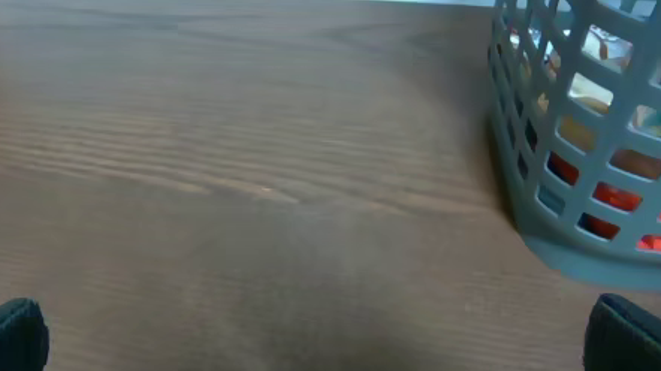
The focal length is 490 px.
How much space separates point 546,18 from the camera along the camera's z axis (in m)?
0.237

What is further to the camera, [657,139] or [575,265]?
[575,265]

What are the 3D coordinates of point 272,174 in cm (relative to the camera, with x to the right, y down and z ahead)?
(-4.3, -0.8, 35.1)

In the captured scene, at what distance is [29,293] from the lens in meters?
0.262

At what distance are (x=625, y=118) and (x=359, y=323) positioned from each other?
0.514 ft

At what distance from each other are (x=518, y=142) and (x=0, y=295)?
0.310 metres

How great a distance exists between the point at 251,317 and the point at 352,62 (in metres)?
0.292

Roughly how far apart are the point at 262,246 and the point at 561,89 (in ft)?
0.597

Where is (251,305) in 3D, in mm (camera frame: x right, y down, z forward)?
(-44, 67, 270)

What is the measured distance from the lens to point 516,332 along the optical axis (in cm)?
27.3

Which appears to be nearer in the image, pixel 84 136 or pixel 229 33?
pixel 84 136

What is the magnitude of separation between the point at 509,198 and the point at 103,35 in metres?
0.430

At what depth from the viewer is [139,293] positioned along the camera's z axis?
0.881ft

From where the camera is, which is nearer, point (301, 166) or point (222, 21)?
point (301, 166)

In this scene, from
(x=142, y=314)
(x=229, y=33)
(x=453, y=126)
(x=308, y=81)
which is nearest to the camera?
(x=142, y=314)

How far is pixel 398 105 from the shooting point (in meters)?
0.424

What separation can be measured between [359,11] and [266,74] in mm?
178

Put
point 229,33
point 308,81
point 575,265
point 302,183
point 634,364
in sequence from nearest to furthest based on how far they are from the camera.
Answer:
point 634,364, point 575,265, point 302,183, point 308,81, point 229,33

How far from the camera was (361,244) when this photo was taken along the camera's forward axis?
0.309m

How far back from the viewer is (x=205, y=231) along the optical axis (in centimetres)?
30.7

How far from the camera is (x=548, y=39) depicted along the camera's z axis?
0.768 feet

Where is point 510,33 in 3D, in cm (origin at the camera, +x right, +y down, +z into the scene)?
(11.2, -9.6, 31.4)

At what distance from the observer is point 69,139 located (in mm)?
362
